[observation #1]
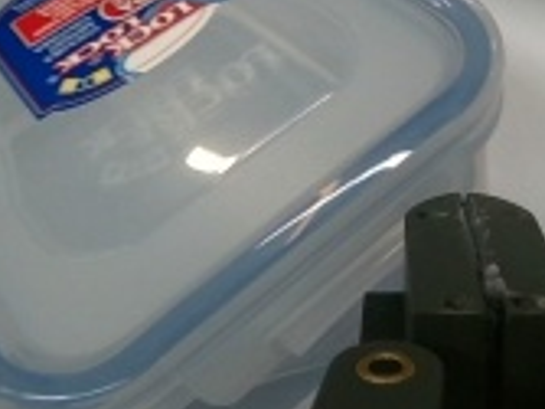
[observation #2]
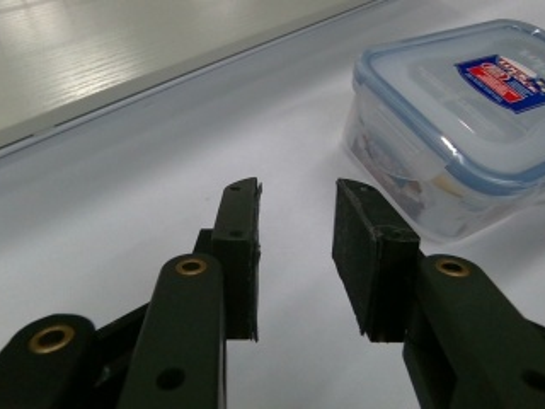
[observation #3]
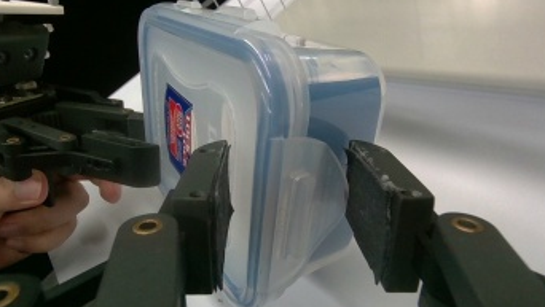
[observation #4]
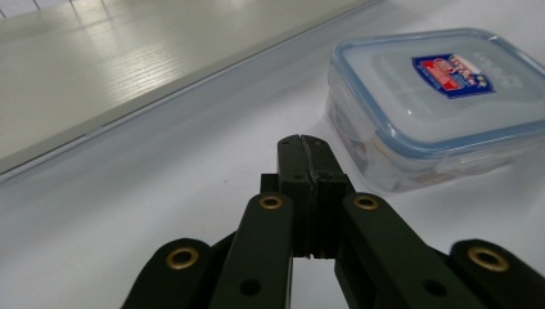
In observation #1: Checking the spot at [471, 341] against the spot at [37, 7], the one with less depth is the spot at [471, 341].
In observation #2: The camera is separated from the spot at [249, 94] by 23 cm.
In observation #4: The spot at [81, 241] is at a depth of 14 cm.
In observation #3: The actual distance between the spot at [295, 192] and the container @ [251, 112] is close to 3 cm.
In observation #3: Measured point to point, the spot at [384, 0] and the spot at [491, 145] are 20 cm apart.
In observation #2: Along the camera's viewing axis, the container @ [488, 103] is 16 cm out.
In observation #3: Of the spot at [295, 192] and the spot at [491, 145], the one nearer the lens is the spot at [295, 192].
